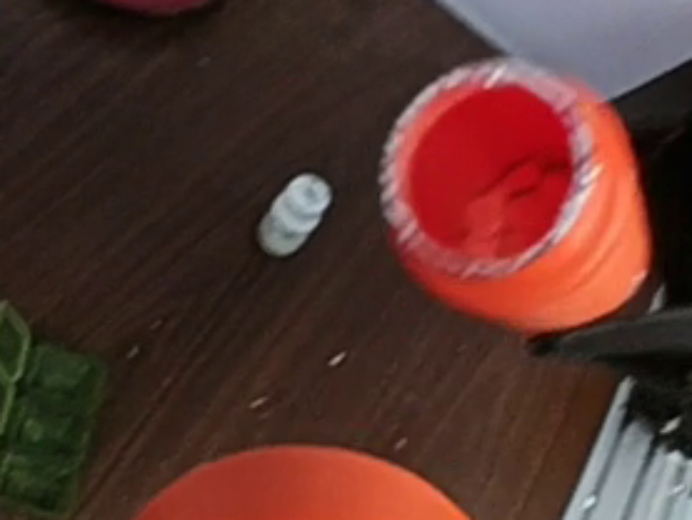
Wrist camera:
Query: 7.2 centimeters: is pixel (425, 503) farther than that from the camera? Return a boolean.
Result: True
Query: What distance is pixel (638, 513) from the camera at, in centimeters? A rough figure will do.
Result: 55 centimeters
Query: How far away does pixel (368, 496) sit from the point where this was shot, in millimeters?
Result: 94 millimeters
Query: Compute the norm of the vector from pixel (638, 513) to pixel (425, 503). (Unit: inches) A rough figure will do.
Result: 20 inches
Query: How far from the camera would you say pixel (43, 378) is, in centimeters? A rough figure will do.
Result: 42 centimeters
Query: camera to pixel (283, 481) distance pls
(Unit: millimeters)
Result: 95 millimeters
